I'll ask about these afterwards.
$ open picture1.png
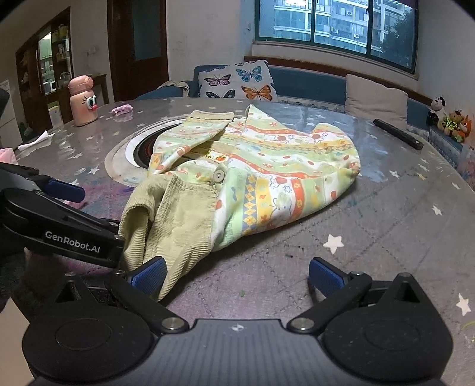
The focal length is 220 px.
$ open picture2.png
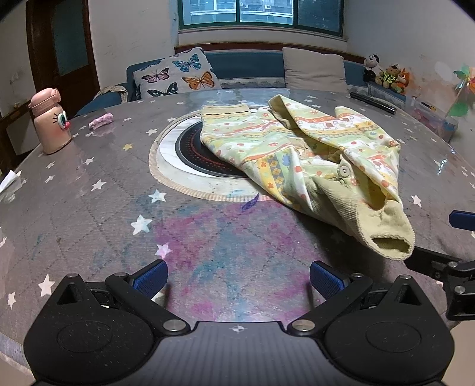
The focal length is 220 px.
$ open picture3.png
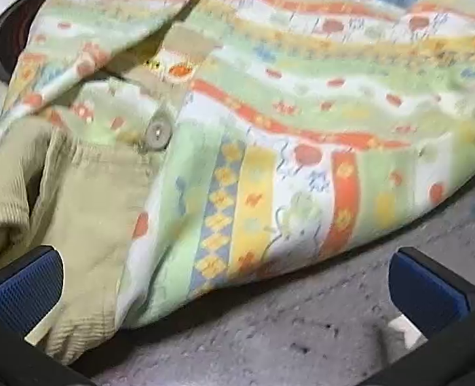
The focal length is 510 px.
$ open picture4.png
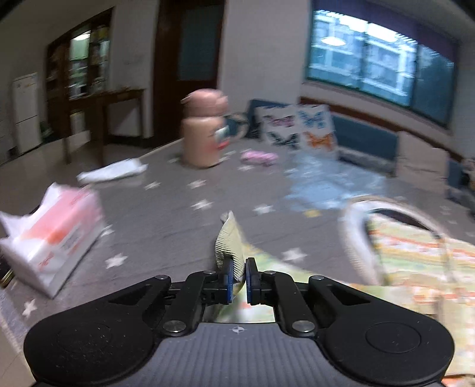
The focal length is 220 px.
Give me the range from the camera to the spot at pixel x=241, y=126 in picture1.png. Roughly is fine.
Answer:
424 mm
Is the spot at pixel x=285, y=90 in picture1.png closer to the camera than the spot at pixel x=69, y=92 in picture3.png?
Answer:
Nope
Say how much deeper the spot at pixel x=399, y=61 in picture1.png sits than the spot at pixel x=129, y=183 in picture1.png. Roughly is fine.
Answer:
1446 mm
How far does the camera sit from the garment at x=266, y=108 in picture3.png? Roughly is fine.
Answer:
232 mm
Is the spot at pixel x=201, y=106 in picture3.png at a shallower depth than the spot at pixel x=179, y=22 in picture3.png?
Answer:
Yep
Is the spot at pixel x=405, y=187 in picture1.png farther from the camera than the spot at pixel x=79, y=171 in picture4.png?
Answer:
Nope
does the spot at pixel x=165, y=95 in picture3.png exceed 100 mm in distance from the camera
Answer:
Yep
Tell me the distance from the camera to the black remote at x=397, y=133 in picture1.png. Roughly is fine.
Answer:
450 mm
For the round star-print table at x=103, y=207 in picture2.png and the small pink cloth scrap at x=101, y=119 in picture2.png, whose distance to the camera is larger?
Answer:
The small pink cloth scrap
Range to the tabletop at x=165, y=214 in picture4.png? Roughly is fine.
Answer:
292 mm
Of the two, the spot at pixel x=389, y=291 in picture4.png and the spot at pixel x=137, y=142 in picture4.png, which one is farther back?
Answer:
The spot at pixel x=137, y=142 in picture4.png
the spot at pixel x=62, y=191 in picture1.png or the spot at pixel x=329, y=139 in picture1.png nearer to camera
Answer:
The spot at pixel x=62, y=191 in picture1.png
